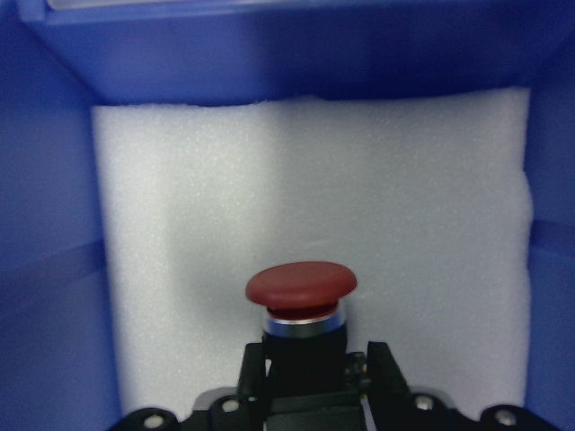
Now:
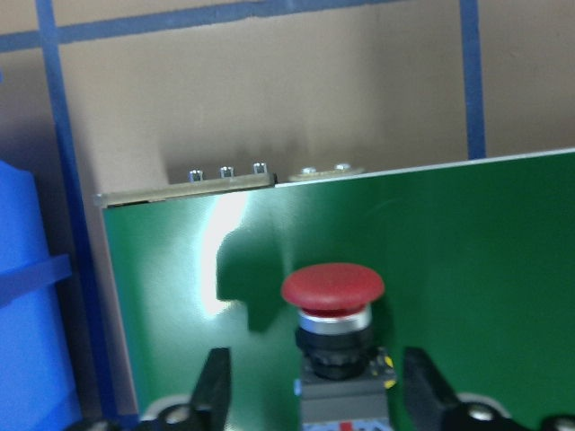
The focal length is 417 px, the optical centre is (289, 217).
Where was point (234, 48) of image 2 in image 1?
out of view
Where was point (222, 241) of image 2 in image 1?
out of view
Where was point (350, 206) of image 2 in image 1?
out of view
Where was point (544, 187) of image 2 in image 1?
out of view
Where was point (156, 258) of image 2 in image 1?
out of view
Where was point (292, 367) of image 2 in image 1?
out of view
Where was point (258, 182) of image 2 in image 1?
out of view
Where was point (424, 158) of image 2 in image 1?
out of view
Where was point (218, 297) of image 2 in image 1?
out of view
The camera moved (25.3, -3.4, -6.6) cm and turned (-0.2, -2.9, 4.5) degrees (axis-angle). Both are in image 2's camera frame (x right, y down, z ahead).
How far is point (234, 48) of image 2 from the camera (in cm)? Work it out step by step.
Match in image 1: out of view, so can't triangulate
Estimated depth: about 23.8 cm
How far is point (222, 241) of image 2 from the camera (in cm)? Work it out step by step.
Match in image 1: out of view, so can't triangulate
Estimated depth: about 18.4 cm
